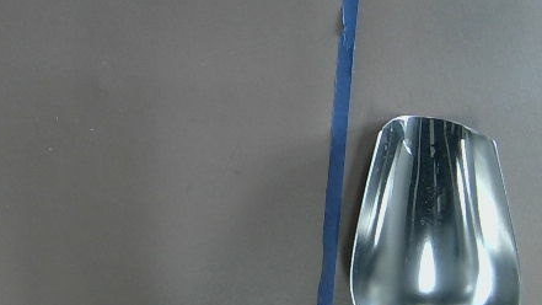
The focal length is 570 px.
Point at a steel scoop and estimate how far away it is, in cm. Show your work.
Pixel: (435, 281)
Edge pixels: (350, 279), (519, 279)
Span in the image = 519 - 350 = 169 px
True span ~ 9.7 cm
Depth = focal length * true span / span in the image = 570 * 9.7 / 169 = 32.7 cm
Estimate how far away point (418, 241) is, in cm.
34.5
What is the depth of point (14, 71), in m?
0.363
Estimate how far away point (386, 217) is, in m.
0.348
